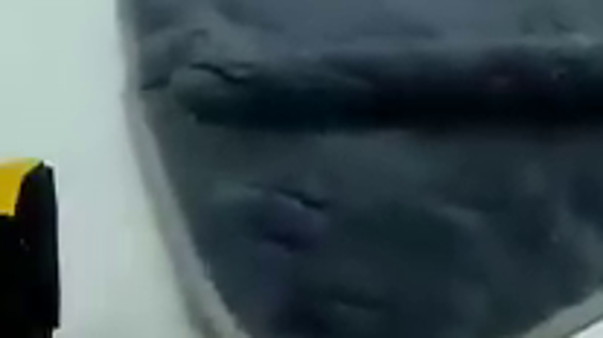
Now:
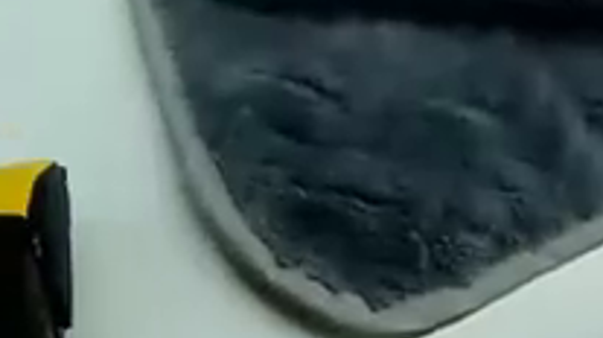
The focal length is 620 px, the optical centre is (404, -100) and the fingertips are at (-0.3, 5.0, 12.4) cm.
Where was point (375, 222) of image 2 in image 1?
[360, 322]
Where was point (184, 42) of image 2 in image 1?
[179, 162]
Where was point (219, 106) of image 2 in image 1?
[214, 221]
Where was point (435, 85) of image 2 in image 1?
[419, 187]
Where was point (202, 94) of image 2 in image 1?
[197, 211]
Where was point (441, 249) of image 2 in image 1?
out of view
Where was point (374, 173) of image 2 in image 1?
[359, 276]
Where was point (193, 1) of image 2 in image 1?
[186, 123]
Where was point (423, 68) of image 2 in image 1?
[408, 171]
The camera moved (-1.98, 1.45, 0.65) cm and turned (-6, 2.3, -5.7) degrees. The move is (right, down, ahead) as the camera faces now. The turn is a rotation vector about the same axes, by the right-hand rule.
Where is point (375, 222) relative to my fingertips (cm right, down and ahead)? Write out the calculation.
In image 1: (360, 322)
Lens distortion: too large to triangulate
Depth ~ 13.3 cm
Right of the camera ~ -0.7 cm
Down from the camera ~ 7.6 cm
Offset = (right, down, depth) - fingertips = (-0.7, 7.6, 13.3) - (-0.3, 5.0, 12.4) = (-0.4, 2.6, 0.9) cm
Between the fingers? no
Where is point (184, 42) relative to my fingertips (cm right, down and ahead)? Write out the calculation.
In image 1: (179, 162)
Lens distortion: too large to triangulate
Depth ~ 16.5 cm
Right of the camera ~ -6.2 cm
Down from the camera ~ 4.0 cm
Offset = (right, down, depth) - fingertips = (-6.2, 4.0, 16.5) - (-0.3, 5.0, 12.4) = (-5.9, -1.0, 4.1) cm
Between the fingers? no
